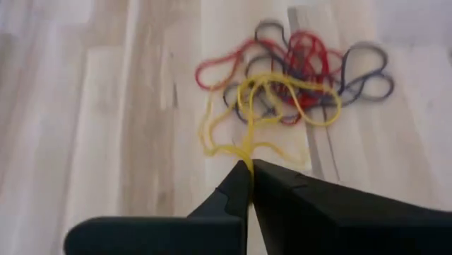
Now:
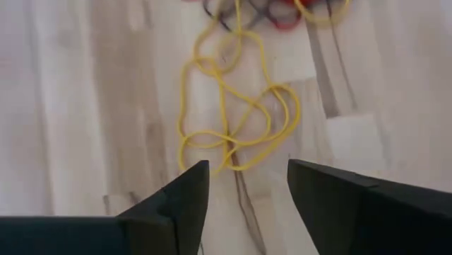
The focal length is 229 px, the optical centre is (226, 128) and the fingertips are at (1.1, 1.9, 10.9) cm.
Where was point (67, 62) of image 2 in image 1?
[102, 127]
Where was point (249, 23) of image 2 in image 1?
[259, 117]
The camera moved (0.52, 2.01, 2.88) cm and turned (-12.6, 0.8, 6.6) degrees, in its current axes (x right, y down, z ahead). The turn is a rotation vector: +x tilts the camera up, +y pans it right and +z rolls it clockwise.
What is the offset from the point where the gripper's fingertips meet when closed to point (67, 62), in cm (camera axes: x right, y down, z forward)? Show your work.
In image 1: (102, 127)
Lens distortion: small
Without the rotation = (102, 127) rotated by (12.6, -0.8, -6.6) degrees = (93, 91)
Parallax in y = 91 - 62 = 29 px
Pixels from centre = 91 - 128 = -37 px
Depth = (focal length * move down - pixels from centre * move ahead) / parallax = (229 * 2.01 - (-37) * 2.88) / 29 = (460.29 - (-106.56)) / 29 = 566.85 / 29 = 19.5 cm
Right of the camera ~ -13.7 cm
Down from the camera ~ -5.7 cm
Offset = (right, down, depth) - fingertips = (-13.7, -5.7, 19.5) - (1.1, 1.9, 10.9) = (-14.8, -7.6, 8.6) cm
Would the fingertips close on that exact spot? no
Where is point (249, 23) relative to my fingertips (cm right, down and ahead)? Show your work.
In image 1: (259, 117)
Lens distortion: small
Without the rotation = (259, 117) rotated by (12.6, -0.8, -6.6) degrees = (252, 62)
Parallax in y = 62 - 23 = 39 px
Pixels from centre = 62 - 128 = -66 px
Depth = (focal length * move down - pixels from centre * move ahead) / parallax = (229 * 2.01 - (-66) * 2.88) / 39 = (460.29 - (-190.08)) / 39 = 650.37 / 39 = 16.7 cm
Right of the camera = (x - centre x) * depth / focal length = (249 - 226) * 16.7 / 229 = 1.7 cm
Down from the camera = (y - centre y) * depth / focal length = (23 - 128) * 16.7 / 229 = -7.7 cm
Offset = (right, down, depth) - fingertips = (1.7, -7.7, 16.7) - (1.1, 1.9, 10.9) = (0.6, -9.6, 5.8) cm
Would the fingertips close on that exact spot? no
